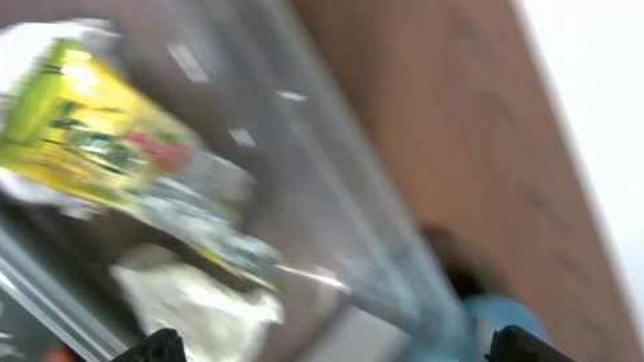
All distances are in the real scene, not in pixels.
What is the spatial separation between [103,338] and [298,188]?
143 mm

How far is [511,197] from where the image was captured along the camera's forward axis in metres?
0.429

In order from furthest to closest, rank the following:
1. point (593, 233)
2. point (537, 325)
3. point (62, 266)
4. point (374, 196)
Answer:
point (593, 233)
point (537, 325)
point (374, 196)
point (62, 266)

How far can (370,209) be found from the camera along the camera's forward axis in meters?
0.329

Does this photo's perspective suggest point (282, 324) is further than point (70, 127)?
Yes

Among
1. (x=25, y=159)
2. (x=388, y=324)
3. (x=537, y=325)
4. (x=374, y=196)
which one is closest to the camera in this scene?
(x=25, y=159)

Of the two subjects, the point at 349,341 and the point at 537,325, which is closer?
the point at 349,341

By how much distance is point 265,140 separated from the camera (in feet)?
0.916

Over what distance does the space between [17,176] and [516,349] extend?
0.185 metres

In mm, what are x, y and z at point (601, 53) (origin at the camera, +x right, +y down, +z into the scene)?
(261, -119, 395)

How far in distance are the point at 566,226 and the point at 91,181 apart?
0.491 meters

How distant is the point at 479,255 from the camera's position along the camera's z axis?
1.319 ft

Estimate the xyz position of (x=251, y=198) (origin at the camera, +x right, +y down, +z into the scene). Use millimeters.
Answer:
(-44, 12, 274)

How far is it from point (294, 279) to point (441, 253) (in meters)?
0.147

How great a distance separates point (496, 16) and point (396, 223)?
0.762 ft

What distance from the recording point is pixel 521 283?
0.442 meters

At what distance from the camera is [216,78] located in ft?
0.858

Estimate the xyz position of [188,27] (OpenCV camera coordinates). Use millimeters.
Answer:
(-77, -88, 252)

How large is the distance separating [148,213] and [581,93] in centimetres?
42.7

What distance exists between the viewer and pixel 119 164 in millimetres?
196

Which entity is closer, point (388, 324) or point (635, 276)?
point (388, 324)

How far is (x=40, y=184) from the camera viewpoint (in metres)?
0.177

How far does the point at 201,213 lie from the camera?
0.709 feet
